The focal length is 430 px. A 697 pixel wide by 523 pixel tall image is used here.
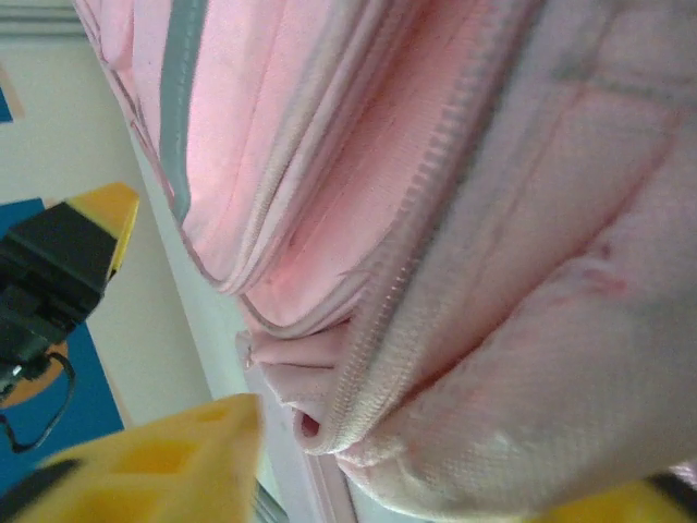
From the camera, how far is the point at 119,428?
25.92 inches

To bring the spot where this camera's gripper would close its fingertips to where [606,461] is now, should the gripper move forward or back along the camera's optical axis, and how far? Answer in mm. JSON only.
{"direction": "back", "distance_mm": 31}

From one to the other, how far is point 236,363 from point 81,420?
0.325 m

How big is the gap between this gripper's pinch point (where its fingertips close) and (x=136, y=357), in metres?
0.677

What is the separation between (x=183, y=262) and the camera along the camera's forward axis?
0.573 meters

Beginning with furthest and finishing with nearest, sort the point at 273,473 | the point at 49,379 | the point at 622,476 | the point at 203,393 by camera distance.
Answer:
the point at 203,393
the point at 49,379
the point at 273,473
the point at 622,476

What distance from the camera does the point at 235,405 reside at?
0.084 m

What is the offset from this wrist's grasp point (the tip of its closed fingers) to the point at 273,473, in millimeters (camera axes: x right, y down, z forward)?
(-69, 164, 303)

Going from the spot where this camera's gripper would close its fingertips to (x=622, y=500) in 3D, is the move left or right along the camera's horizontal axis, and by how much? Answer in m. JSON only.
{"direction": "right", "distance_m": 0.035}

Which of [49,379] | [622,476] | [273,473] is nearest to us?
[622,476]

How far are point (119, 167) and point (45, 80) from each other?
15.0 centimetres

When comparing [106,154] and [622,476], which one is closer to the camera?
[622,476]

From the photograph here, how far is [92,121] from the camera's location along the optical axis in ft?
2.107

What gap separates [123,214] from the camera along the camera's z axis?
27.3 cm

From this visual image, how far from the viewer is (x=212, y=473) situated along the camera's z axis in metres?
0.061

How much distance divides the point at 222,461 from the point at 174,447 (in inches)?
0.53

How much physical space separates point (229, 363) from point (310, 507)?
228mm

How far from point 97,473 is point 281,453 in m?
0.330

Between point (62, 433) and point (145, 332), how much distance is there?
0.176 m

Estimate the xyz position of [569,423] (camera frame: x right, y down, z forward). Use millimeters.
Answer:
(35, 26, 68)

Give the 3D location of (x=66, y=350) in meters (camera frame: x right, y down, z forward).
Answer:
(-0.408, 0.129, 0.618)

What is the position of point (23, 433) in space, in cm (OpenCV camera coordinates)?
(-45.2, 24.0, 59.3)

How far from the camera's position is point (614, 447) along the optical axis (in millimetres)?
64

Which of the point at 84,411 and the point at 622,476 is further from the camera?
the point at 84,411

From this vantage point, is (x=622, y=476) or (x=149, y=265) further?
(x=149, y=265)

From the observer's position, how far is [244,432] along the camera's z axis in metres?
0.073

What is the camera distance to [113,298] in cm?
65.4
